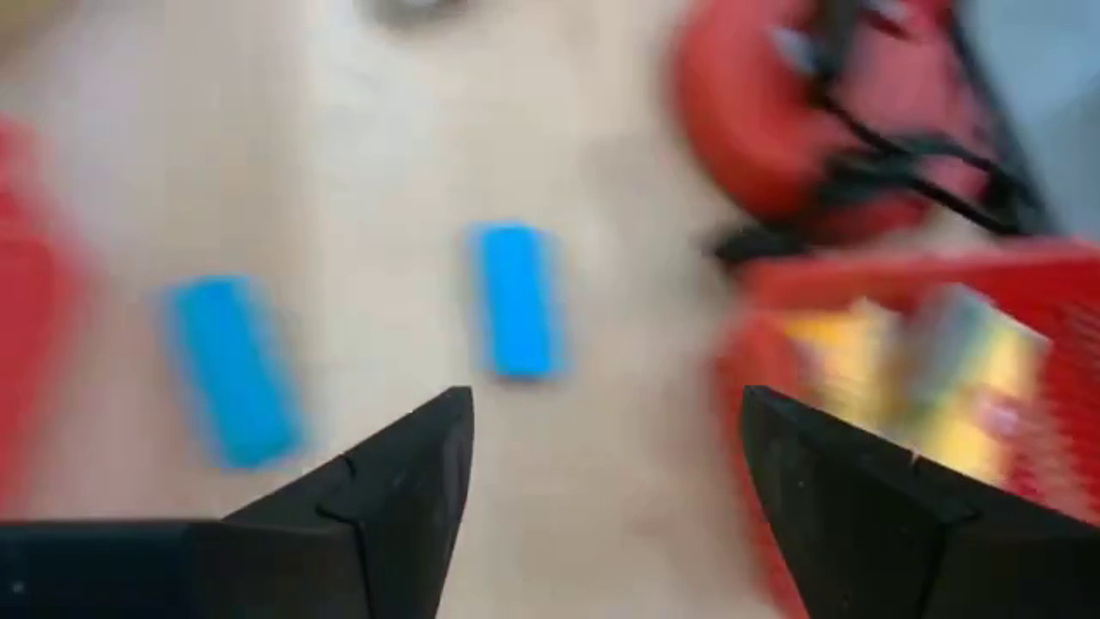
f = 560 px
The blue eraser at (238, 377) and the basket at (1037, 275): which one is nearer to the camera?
It's the blue eraser.
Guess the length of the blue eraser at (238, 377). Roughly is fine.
That's around 6 cm.
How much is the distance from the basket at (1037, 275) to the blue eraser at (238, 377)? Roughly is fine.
Straight line: 26 cm.
